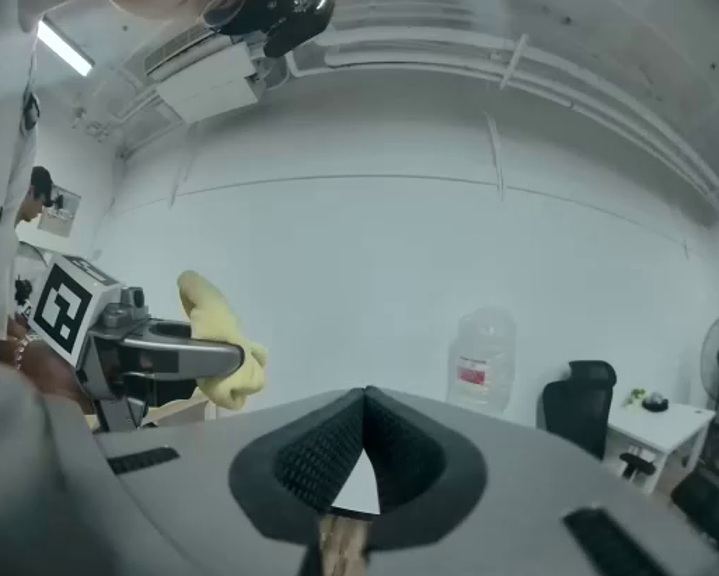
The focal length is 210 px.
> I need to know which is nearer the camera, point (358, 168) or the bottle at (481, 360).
I'd say the bottle at (481, 360).
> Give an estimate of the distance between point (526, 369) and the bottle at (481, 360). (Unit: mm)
452 millimetres
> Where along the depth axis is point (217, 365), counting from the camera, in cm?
About 16.3 centimetres.
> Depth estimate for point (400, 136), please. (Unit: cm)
Approximately 116.9 centimetres.
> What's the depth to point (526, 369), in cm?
Somewhere near 88.3 centimetres.
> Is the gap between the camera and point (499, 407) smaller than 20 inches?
nope
